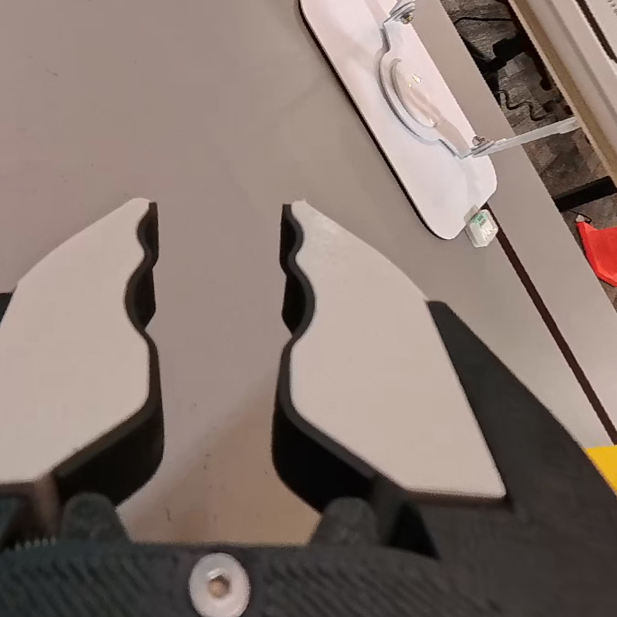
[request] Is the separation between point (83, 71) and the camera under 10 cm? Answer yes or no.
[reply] no
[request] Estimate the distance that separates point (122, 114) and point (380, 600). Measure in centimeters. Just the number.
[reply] 23.1
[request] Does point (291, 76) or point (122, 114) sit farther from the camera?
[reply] point (291, 76)
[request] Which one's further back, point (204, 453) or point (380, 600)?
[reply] point (204, 453)
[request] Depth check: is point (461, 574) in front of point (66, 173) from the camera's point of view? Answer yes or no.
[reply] yes
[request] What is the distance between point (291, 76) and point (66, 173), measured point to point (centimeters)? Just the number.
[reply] 18.9
